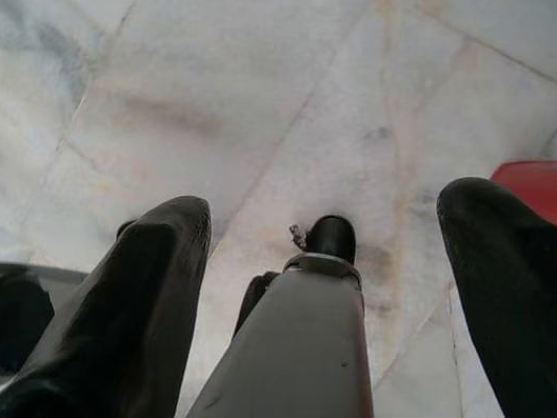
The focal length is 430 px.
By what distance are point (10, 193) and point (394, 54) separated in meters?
0.670

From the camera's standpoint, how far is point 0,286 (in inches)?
13.36

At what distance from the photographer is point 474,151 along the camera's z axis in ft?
1.976

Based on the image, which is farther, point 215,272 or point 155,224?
point 215,272

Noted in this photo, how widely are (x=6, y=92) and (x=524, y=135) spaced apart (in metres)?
0.820

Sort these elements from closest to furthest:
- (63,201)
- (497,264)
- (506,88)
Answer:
1. (497,264)
2. (506,88)
3. (63,201)

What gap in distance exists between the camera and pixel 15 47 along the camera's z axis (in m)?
0.697

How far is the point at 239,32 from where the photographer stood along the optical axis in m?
0.637

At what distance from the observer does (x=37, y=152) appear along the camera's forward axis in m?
0.708

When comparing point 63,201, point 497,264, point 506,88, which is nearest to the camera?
point 497,264

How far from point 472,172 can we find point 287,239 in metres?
0.284

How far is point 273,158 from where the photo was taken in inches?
25.45

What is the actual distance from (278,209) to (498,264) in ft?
1.897

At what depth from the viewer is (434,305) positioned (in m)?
0.626

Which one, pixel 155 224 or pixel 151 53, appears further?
pixel 151 53

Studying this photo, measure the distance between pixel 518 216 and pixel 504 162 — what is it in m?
0.597

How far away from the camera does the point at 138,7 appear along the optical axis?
2.157 ft

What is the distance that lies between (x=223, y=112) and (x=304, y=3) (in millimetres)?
199

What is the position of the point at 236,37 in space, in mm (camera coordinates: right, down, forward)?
(-64, -261, 638)

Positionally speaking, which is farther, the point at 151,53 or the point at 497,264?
the point at 151,53

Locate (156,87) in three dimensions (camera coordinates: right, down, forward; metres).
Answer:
(-0.194, -0.192, 0.665)

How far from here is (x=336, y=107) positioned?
0.624 metres

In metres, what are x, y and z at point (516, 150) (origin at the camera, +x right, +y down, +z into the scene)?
(0.334, -0.083, 0.596)
